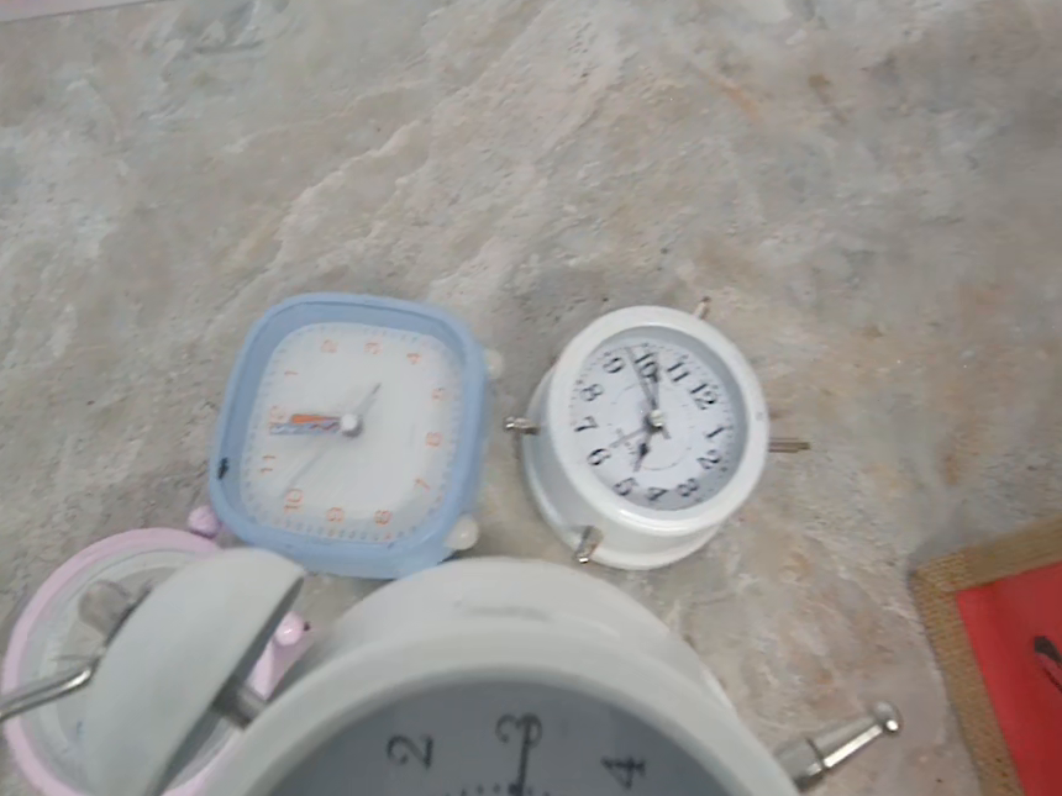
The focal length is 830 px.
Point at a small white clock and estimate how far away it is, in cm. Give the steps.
Location: (643, 427)
Opposite edges: (568, 343), (717, 530)
Apparent size = sqrt((717 - 568)^2 + (530 - 343)^2) = 239 px
True size ≈ 7.9 cm
Distance = focal length * true size / apparent size = 830 * 7.9 / 239 = 27.4 cm
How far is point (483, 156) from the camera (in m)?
0.374
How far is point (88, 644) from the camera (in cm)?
27.6
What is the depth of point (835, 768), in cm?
30.3
